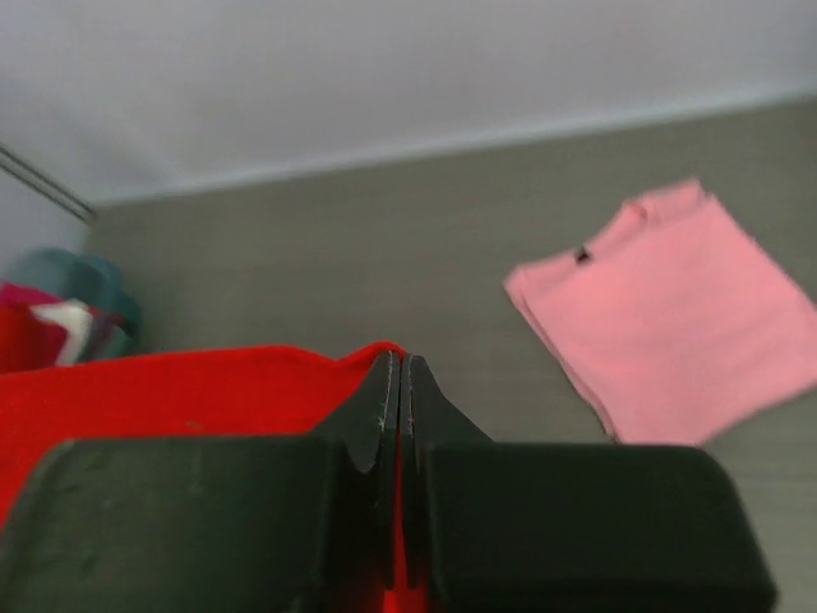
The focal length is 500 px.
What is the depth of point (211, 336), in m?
0.673
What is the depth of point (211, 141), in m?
0.729
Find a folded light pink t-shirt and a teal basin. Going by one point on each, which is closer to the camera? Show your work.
Folded light pink t-shirt: pixel (670, 312), depth ≈ 48.5 cm
Teal basin: pixel (77, 287), depth ≈ 70.5 cm
Depths: 48.5 < 70.5
Answer: folded light pink t-shirt
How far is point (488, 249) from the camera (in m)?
0.595
